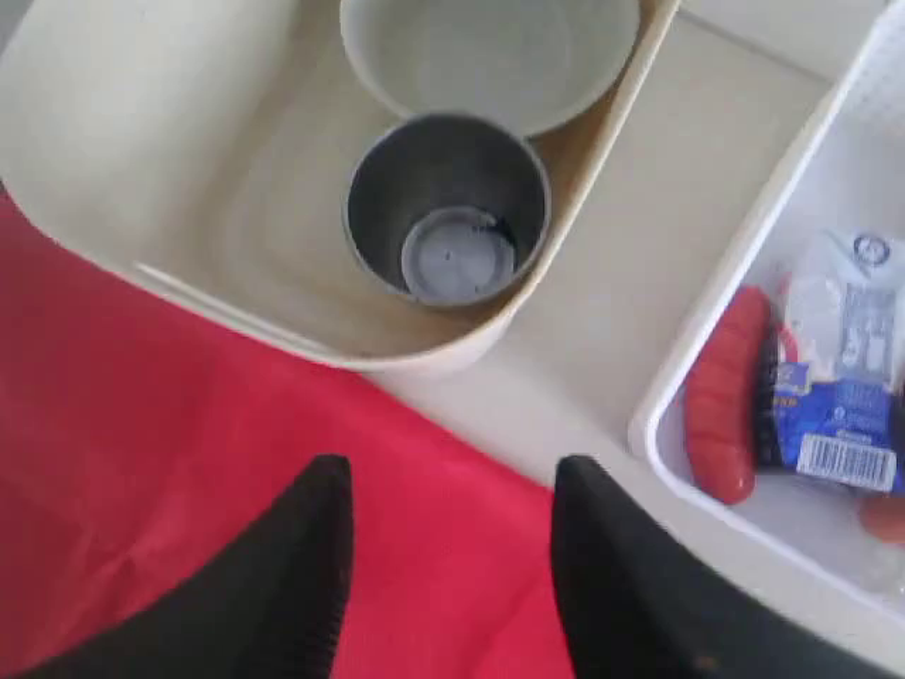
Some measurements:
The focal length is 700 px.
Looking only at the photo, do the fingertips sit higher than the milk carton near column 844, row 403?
no
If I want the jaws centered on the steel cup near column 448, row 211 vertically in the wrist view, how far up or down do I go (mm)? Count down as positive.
-3
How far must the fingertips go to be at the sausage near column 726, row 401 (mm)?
199
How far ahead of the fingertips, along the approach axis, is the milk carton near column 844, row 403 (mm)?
130
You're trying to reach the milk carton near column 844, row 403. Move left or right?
right
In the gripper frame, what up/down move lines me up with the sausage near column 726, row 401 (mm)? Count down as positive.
60
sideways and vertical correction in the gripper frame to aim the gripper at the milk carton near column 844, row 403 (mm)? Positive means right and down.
[146, 49]
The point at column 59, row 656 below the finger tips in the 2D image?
yes
